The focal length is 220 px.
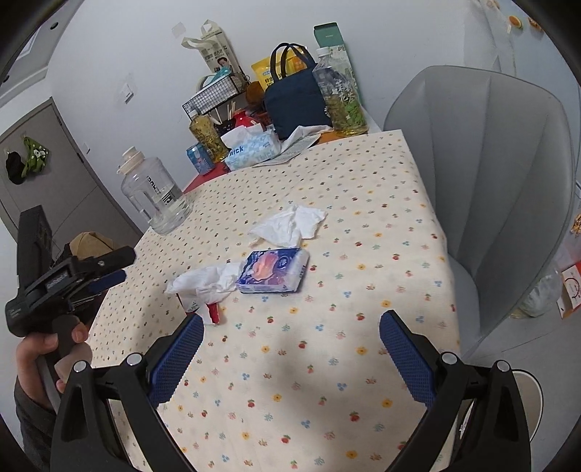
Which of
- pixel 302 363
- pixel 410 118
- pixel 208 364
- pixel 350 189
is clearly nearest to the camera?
pixel 302 363

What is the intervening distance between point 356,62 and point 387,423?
3.252ft

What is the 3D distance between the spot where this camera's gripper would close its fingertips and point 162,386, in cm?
8.5

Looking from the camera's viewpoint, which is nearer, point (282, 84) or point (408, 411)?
point (408, 411)

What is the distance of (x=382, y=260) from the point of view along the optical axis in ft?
0.701

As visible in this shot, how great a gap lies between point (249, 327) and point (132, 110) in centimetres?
137.0

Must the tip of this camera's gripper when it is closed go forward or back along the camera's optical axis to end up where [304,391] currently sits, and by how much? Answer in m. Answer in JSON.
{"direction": "forward", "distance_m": 0.026}

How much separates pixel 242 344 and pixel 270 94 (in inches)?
23.75

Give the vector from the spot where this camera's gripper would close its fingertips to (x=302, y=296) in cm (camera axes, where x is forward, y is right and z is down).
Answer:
(9.4, 1.1, 1.1)

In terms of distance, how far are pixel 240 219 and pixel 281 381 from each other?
10.99 inches

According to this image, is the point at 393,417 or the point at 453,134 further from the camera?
the point at 453,134

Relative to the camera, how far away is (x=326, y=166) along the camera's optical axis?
15.32 inches

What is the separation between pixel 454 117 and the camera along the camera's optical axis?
0.314 meters

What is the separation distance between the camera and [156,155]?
3.491 feet

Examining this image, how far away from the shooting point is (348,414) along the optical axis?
0.129m

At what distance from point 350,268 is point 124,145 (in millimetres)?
1551

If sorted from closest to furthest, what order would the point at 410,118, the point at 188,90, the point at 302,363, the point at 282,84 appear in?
the point at 302,363 → the point at 410,118 → the point at 282,84 → the point at 188,90

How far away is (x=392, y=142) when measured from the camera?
380mm

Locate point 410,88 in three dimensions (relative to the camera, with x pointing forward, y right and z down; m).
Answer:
(0.366, 0.283, -0.378)

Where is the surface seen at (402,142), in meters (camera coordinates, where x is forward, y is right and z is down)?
(0.371, 0.226, -0.215)

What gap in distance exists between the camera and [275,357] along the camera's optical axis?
186 millimetres

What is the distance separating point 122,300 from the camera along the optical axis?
0.370 m

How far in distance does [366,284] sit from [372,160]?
254 mm

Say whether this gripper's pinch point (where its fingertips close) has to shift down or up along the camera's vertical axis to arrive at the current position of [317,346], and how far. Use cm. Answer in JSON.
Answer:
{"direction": "down", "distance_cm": 4.8}

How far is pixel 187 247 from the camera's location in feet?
1.280

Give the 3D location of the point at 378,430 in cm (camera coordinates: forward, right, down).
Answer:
(11.1, 6.3, 13.0)

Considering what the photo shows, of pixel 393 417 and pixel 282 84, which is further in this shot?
pixel 282 84
